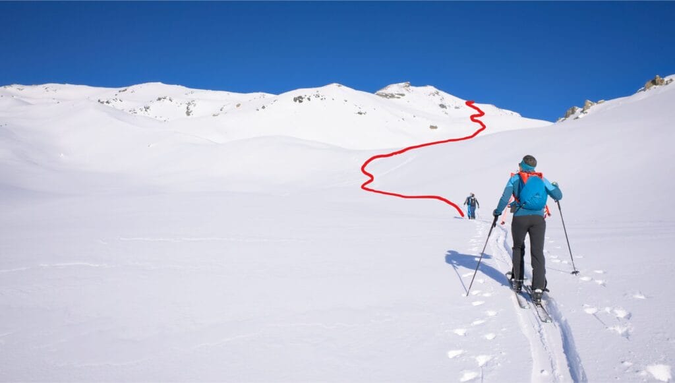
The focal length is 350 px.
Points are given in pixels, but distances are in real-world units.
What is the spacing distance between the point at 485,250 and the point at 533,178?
3217 millimetres

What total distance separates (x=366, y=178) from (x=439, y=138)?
120ft

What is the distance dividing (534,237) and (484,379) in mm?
2639

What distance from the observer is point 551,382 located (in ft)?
9.80

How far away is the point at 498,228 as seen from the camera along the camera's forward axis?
10688 mm

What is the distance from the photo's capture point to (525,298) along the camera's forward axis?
4801 mm

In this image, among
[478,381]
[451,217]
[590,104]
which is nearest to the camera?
[478,381]

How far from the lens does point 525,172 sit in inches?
197

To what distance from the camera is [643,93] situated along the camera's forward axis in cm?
3816

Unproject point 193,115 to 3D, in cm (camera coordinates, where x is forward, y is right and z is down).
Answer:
(7581, -3091, -1641)

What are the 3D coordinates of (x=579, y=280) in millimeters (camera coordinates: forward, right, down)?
(5359, 3665, 1350)

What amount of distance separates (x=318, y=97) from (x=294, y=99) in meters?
5.46

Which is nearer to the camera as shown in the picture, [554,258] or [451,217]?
[554,258]

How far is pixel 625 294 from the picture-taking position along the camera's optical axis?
4508 mm

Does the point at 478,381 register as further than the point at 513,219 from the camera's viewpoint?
No

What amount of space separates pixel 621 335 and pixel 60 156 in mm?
39168

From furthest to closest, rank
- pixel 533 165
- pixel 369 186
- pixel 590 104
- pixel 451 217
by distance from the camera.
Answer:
pixel 590 104, pixel 369 186, pixel 451 217, pixel 533 165

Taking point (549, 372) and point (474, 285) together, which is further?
point (474, 285)

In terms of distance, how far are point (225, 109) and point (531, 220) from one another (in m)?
78.5

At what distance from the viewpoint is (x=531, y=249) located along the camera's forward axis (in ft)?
16.4

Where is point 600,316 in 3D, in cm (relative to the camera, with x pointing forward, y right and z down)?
(402, 299, 142)

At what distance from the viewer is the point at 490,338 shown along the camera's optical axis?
3.68 meters

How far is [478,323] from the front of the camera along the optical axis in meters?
4.07
